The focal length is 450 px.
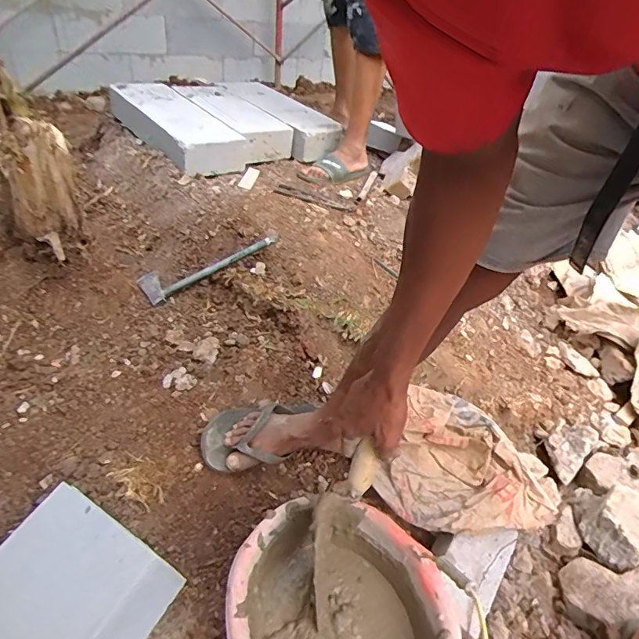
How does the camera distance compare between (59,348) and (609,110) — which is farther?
(59,348)

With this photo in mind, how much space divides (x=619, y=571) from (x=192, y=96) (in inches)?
64.10

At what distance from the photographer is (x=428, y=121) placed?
33.2 centimetres

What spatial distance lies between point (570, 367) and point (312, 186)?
2.891ft

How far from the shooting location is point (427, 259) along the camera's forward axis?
47.2cm

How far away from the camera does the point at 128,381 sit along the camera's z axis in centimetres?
86.7

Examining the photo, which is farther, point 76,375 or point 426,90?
point 76,375

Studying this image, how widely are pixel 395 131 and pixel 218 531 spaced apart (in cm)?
136.3

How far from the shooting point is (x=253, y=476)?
82.1cm

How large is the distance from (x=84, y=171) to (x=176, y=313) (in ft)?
1.48

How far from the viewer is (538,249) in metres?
0.54

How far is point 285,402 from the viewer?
37.25 inches

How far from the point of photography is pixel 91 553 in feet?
1.77

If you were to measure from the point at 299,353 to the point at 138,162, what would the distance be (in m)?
0.72

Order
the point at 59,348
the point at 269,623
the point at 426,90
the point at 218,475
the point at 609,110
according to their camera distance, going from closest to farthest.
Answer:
the point at 426,90 < the point at 609,110 < the point at 269,623 < the point at 218,475 < the point at 59,348

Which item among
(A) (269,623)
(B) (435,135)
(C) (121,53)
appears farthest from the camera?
(C) (121,53)

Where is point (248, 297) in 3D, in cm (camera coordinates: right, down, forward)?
(-16.0, -4.8, 102.4)

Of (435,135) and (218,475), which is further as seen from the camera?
(218,475)

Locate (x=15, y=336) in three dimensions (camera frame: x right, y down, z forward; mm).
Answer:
(-600, 33, 897)

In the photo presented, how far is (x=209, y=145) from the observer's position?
1282 millimetres

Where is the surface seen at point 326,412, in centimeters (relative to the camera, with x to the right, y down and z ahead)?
(1.4, 16.9, 82.6)

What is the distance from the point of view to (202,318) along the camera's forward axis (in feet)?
3.30

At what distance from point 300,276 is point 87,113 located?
134.1cm
